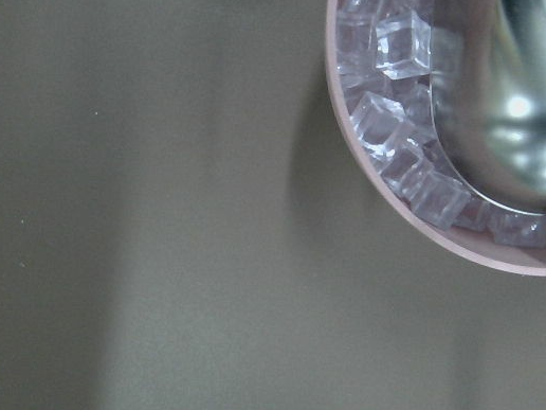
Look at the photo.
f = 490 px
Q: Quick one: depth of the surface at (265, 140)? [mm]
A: 294 millimetres
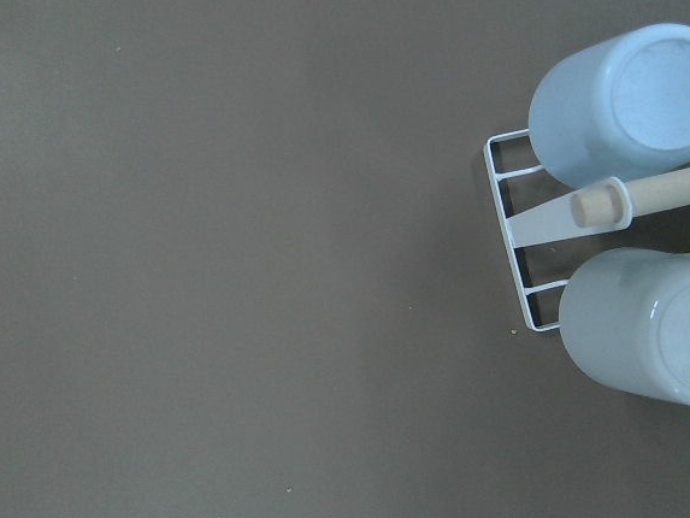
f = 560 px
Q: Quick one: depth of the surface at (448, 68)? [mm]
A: 383 millimetres
